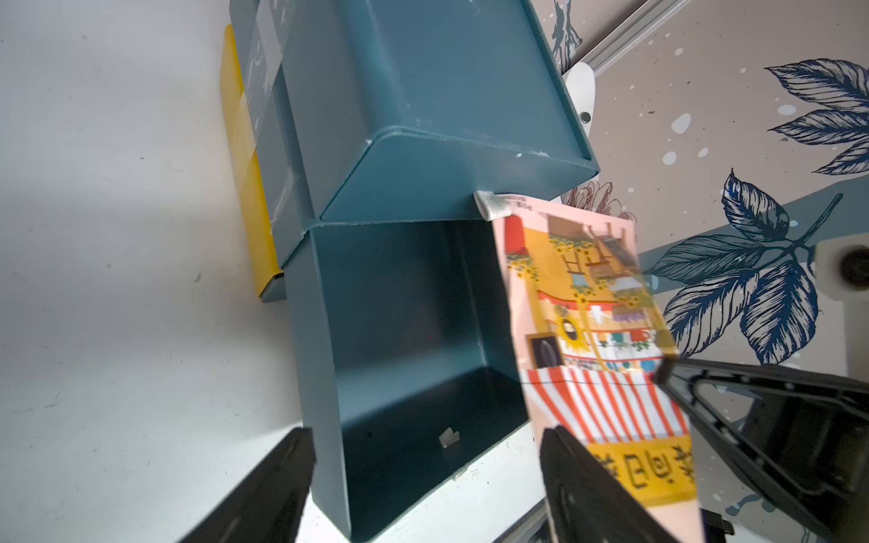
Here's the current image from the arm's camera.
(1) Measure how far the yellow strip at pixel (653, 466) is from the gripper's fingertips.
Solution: about 0.11 metres
